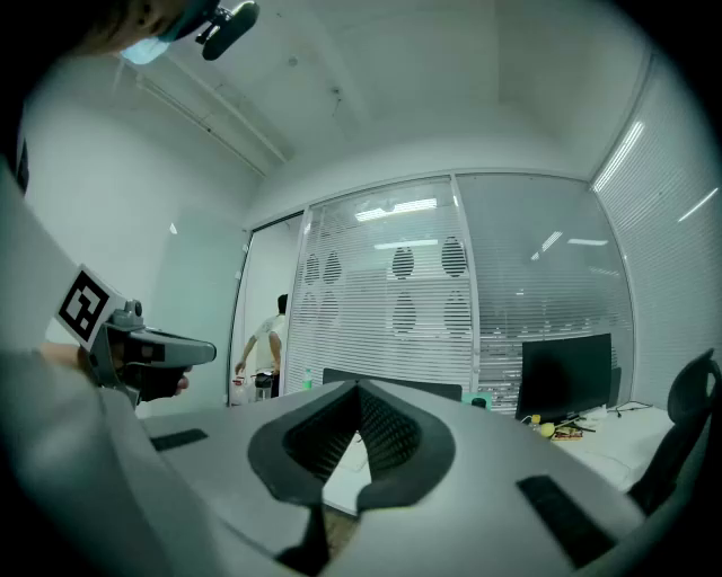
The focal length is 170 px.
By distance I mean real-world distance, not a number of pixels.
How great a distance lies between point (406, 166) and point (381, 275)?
920mm

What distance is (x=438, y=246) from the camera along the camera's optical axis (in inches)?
38.33

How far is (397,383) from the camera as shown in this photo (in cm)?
81.3

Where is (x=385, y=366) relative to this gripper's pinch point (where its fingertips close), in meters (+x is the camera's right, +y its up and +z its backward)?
(0.141, -0.369, -0.818)

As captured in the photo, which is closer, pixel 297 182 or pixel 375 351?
pixel 375 351

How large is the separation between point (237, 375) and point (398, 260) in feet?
7.090

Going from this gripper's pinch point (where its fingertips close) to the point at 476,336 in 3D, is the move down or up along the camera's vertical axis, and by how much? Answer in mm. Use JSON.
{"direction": "down", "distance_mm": 162}

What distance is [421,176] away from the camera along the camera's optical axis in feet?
3.464

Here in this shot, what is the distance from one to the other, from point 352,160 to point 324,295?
4.272ft

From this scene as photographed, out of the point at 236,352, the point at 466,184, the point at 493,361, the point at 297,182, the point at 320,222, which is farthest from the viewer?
the point at 236,352

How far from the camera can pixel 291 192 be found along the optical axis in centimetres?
157.9

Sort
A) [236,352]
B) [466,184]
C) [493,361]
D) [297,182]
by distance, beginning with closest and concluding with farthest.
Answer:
[493,361] < [466,184] < [297,182] < [236,352]

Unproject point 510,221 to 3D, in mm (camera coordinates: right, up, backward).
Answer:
(901, 438, -791)

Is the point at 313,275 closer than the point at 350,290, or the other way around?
the point at 350,290

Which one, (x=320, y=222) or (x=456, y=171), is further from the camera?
(x=320, y=222)

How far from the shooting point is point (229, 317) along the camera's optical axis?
152.2cm

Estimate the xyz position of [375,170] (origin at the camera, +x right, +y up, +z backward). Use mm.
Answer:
(110, 1026, -1236)

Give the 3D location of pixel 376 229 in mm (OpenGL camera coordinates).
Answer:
(102, 456, -1160)

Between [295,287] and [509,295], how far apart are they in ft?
4.641

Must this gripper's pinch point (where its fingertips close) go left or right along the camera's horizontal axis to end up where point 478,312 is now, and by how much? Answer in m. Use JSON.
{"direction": "right", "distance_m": 0.605}

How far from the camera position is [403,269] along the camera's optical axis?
1.030 meters

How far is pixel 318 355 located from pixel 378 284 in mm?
620

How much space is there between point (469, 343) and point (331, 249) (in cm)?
111.3

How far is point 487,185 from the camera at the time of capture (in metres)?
0.879

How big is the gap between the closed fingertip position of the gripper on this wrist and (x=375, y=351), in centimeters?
91.5

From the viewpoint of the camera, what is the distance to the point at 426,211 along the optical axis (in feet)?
3.414

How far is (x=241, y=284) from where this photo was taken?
189.7 cm
